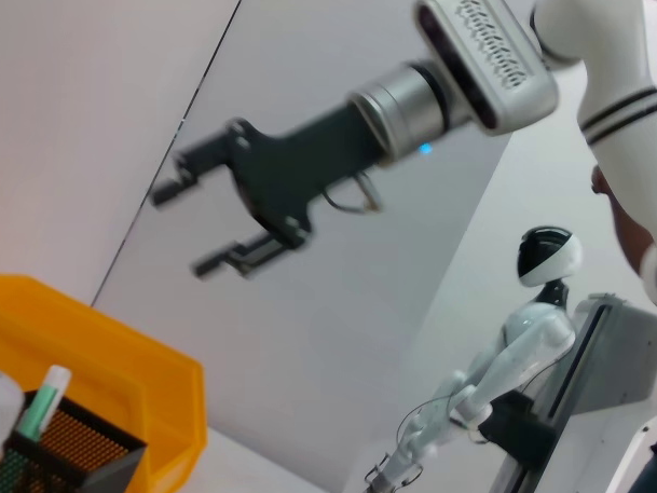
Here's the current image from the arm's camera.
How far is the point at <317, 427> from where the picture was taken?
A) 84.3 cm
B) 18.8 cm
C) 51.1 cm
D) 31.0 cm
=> A)
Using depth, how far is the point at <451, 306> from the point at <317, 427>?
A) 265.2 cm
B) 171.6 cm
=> B)
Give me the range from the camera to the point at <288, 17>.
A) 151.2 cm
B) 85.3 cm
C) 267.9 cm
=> B)
